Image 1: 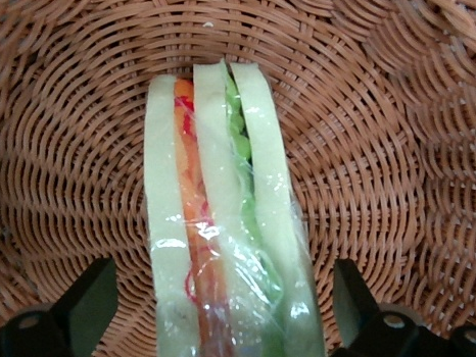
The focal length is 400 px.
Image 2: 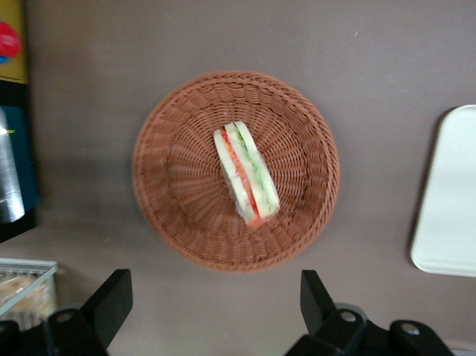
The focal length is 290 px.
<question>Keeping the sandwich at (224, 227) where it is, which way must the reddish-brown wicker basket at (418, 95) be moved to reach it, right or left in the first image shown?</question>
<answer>left</answer>
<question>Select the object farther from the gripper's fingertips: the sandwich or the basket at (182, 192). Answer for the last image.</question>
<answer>basket</answer>
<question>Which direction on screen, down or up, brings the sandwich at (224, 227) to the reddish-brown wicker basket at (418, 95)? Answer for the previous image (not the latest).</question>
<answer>up</answer>
